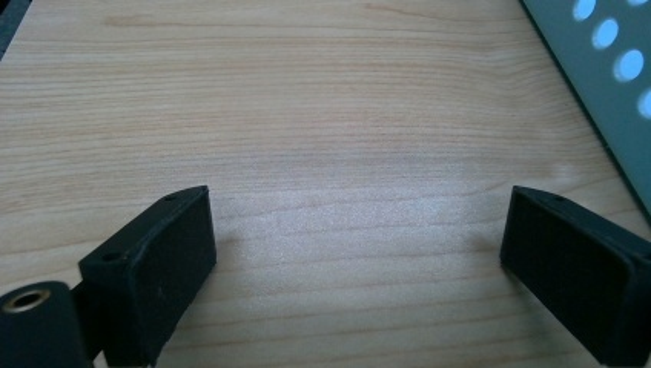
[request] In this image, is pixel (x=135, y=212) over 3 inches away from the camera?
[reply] Yes.
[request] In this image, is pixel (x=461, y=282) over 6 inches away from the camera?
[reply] No.
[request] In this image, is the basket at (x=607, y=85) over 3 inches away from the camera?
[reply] Yes.
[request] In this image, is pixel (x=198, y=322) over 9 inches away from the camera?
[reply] No.
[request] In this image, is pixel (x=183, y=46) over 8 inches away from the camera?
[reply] No.
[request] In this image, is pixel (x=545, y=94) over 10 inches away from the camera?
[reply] No.
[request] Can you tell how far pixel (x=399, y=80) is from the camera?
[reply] Estimated at 5.2 inches.
